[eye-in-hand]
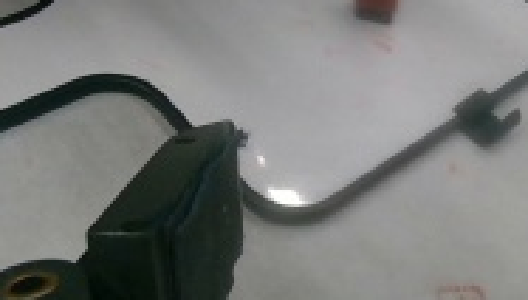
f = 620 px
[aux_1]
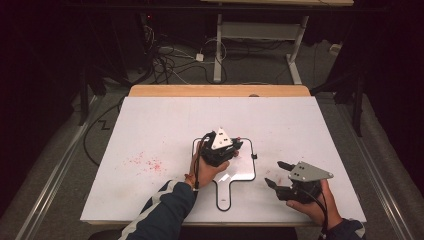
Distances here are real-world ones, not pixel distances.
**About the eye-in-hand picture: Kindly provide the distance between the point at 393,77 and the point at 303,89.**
3.4 cm

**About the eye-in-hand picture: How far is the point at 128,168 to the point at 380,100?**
8.4 cm

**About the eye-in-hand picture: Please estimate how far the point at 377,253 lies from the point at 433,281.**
1.8 cm

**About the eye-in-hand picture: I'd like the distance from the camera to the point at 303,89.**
21.0 cm

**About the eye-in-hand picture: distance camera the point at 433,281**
17.0 cm

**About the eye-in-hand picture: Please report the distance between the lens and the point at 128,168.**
19.0 cm

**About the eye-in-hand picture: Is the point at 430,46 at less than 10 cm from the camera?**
no

